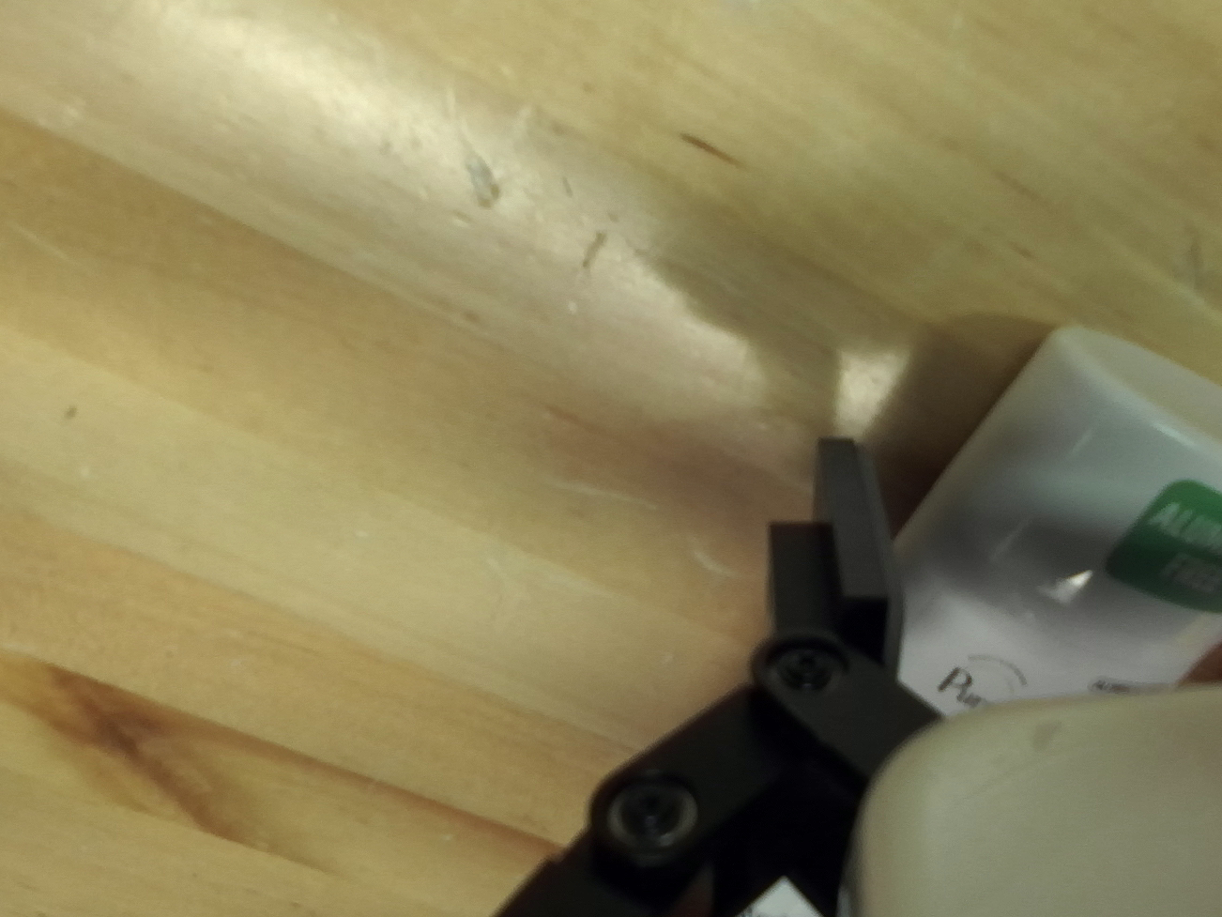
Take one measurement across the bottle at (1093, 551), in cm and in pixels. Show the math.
True span ≈ 4.9 cm
Endpoints: (962, 450), (1213, 644)
Span in pixels = sqrt((1213 - 962)^2 + (644 - 450)^2) = 317 px
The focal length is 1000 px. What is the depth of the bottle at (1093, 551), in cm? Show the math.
Depth = focal length * true span / span in pixels = 1000 * 4.9 / 317 = 15.5 cm
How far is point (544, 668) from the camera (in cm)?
19.1
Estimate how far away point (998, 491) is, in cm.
14.9
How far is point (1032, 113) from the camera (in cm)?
13.6
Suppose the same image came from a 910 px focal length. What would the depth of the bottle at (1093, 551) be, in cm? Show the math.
Depth = focal length * true span / span in pixels = 910 * 4.9 / 317 = 14.1 cm
